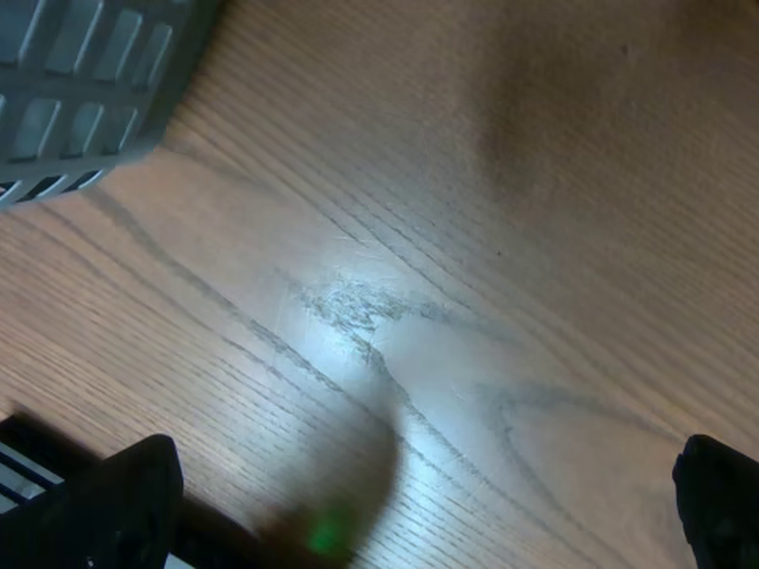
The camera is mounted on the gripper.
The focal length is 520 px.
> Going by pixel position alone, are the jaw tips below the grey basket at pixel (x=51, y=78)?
yes
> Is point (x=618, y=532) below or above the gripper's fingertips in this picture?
below
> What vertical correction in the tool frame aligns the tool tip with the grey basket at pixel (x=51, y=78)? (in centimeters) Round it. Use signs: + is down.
-6
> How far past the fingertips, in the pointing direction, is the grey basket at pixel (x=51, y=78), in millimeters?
99
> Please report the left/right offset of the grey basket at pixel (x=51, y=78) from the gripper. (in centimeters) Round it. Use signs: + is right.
-11
